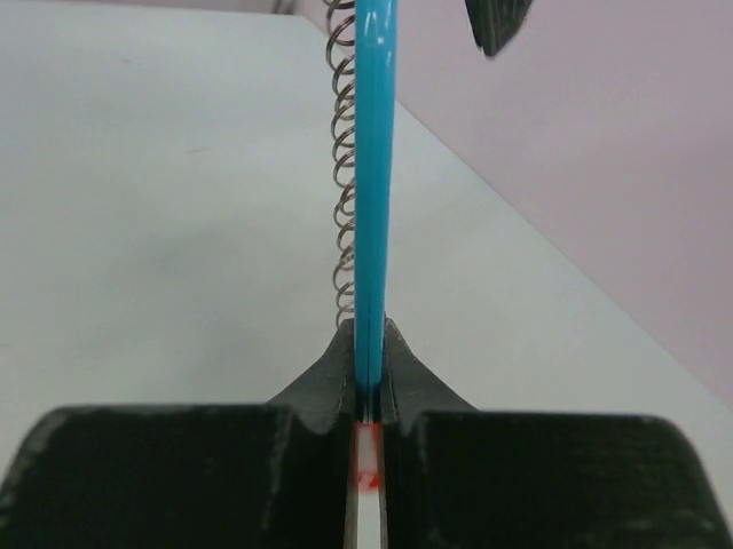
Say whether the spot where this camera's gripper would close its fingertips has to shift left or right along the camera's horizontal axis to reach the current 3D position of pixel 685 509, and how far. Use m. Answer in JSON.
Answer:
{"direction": "right", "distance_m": 0.023}

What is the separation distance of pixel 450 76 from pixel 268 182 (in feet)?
1.202

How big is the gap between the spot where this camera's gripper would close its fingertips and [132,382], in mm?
202

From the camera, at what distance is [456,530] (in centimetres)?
2.9

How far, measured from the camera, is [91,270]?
1.018 feet

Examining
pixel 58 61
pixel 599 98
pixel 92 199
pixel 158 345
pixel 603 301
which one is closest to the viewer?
pixel 158 345

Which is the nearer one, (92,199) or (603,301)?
(92,199)

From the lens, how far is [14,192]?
1.050 ft

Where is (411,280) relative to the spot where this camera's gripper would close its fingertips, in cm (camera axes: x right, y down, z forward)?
(4.2, -1.4, 31.1)

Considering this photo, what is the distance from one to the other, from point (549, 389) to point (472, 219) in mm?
243

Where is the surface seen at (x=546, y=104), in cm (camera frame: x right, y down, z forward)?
(23.7, -23.5, 60.3)

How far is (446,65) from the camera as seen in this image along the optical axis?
2.170 ft

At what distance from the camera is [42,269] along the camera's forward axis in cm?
29.6

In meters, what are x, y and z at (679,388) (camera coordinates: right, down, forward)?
(0.397, 0.143, 0.571)

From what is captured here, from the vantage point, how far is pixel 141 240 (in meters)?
0.344

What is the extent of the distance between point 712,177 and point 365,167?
2.031ft

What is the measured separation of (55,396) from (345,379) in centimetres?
24.3

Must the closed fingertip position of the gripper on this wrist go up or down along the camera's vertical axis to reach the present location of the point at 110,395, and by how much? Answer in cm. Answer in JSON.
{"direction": "down", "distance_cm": 5.4}

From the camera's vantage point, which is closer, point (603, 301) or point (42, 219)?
point (42, 219)

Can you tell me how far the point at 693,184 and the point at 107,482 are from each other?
670 mm

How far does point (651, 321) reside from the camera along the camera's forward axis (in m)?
0.631

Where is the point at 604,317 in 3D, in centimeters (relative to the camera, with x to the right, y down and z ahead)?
(31.1, 5.3, 59.6)

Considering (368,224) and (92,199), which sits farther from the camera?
(92,199)

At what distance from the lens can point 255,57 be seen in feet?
1.968

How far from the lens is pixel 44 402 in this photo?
25.0 cm

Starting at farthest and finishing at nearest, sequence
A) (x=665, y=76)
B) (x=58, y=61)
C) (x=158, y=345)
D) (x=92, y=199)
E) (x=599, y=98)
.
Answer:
(x=599, y=98), (x=665, y=76), (x=58, y=61), (x=92, y=199), (x=158, y=345)

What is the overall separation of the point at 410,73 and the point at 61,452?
748 millimetres
